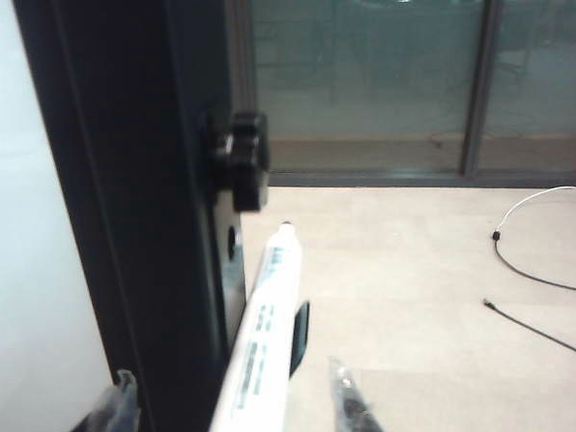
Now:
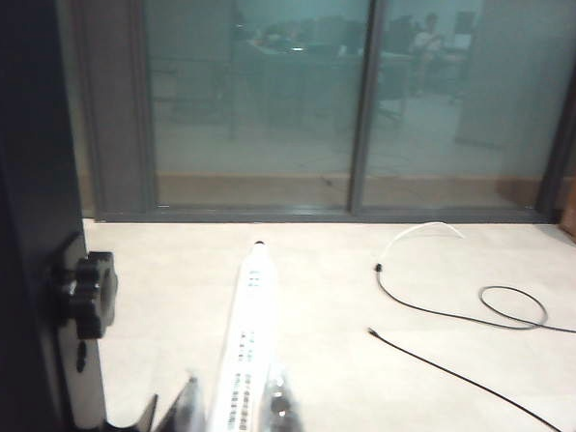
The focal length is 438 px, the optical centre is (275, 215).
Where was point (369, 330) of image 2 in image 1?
[485, 301]
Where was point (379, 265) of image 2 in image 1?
[496, 233]
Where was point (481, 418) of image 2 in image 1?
out of view
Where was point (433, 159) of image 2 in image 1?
[564, 115]
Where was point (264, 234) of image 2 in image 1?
[367, 198]
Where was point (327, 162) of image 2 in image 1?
[436, 123]
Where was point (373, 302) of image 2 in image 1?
[489, 273]
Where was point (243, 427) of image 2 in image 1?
moved
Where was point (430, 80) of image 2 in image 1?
[562, 24]
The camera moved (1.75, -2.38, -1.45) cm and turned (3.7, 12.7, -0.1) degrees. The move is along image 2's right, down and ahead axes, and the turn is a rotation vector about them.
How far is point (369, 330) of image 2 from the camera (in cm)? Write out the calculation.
In image 1: (485, 301)
Lens distortion: small
Corrected for the turn = (485, 301) rotated by (-3.7, -12.7, 0.1) degrees = (377, 323)
Parallax in x = 377 − 369 = 8 px, too small to triangulate
Depth ≈ 152.2 cm
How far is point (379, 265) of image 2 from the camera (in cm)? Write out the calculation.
In image 1: (496, 233)
Lens distortion: small
Corrected for the turn = (496, 233) rotated by (-3.7, -12.7, 0.1) degrees = (385, 259)
Parallax in x = 385 − 379 = 6 px, too small to triangulate
Depth ≈ 194.2 cm
